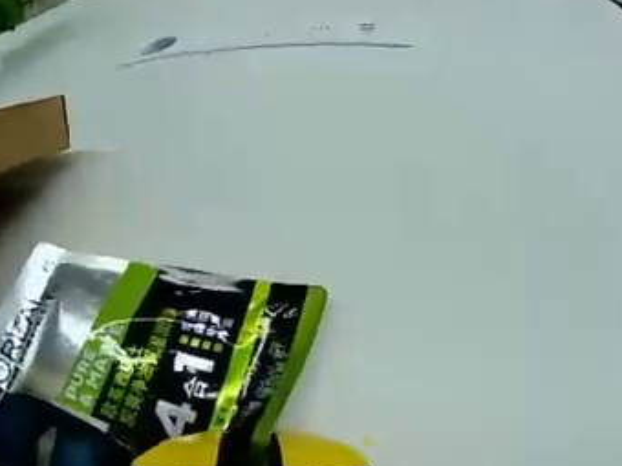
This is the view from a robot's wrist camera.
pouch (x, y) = (141, 375)
